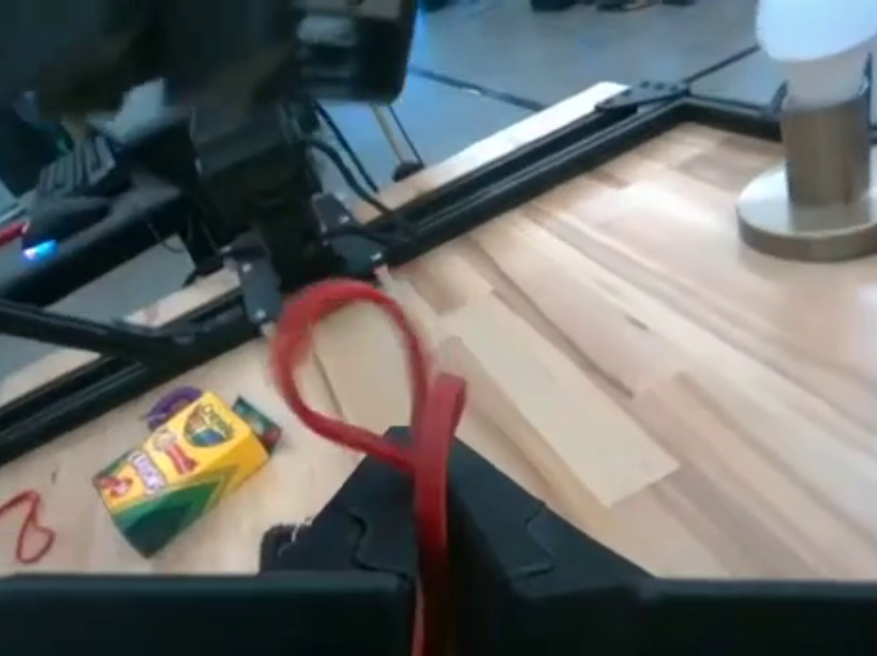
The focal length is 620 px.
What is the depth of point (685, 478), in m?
0.277
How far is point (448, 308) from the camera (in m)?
0.456
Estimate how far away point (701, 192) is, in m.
0.453
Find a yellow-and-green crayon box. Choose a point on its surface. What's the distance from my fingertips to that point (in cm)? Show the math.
Where the fingertips would meet: at (427, 451), depth: about 10.9 cm
Yellow-and-green crayon box: at (202, 453), depth: about 38.4 cm
Ahead = object depth - fingertip depth = 38.4 - 10.9 = 27.5 cm
Right of the fingertips: about -11.4 cm
Down from the fingertips: about 4.9 cm
Distance = sqrt(ahead^2 + right^2 + down^2) = sqrt(27.5^2 + (-11.4)^2 + 4.9^2) = 30.2 cm
